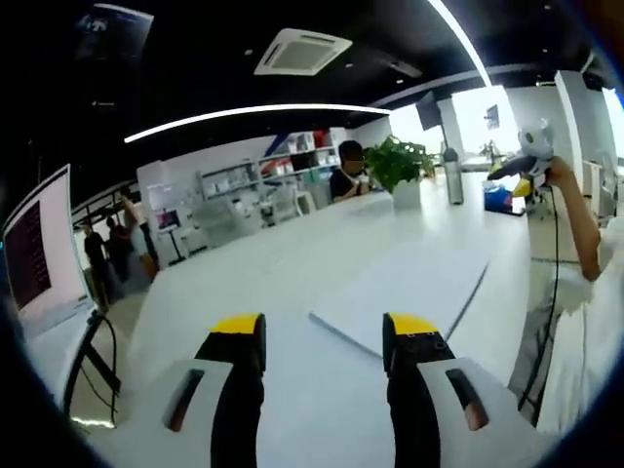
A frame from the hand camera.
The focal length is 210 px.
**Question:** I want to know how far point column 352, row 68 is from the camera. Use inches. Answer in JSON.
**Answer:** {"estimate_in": 119.4}

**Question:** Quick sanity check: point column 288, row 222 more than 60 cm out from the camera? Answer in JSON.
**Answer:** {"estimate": true}

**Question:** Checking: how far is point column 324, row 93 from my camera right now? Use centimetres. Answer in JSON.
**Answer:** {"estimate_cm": 390.8}

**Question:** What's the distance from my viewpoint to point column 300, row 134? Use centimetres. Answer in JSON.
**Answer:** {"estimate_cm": 587.3}

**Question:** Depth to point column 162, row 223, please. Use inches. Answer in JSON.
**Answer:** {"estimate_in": 91.4}

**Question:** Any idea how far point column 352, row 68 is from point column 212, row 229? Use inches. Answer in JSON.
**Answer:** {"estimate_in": 145.8}

